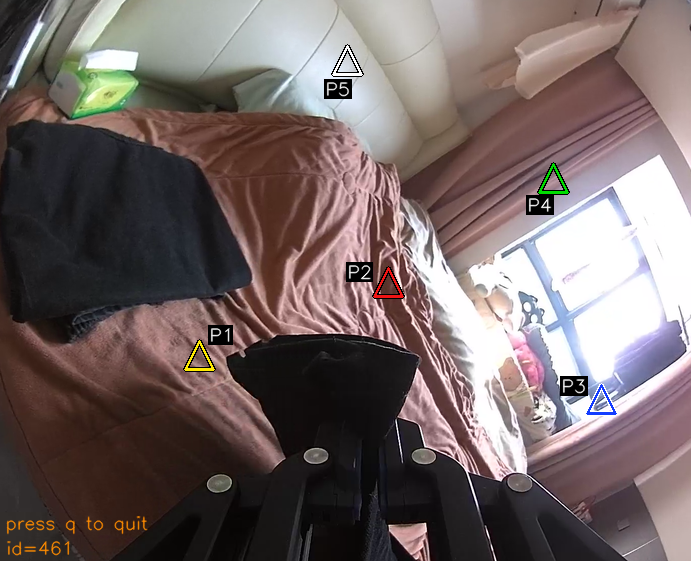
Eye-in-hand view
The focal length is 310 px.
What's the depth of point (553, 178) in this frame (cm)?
It's roughly 130 centimetres from the lens.
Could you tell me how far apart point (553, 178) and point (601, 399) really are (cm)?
Looks like 171 centimetres.
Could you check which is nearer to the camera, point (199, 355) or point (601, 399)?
That would be point (199, 355).
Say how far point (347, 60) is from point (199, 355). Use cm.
Estimated: 80 centimetres.
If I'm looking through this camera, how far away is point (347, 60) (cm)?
Estimated at 69 centimetres.
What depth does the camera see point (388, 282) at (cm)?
I'd say 81 centimetres.
